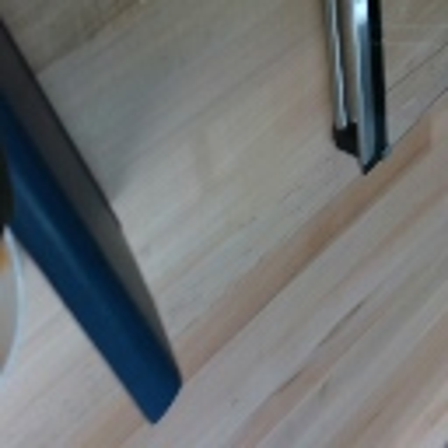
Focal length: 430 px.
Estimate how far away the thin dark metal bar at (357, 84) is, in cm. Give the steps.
True size ≈ 3.8 cm
Edge pixels: (329, 86), (381, 83)
Apparent size = √((381 − 329)² + (86 − 83)²) = 52 px
Depth = focal length × true size / apparent size = 430 × 3.8 / 52 = 31.4 cm
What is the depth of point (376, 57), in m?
0.313
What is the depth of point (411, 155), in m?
0.410
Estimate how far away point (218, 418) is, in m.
0.378
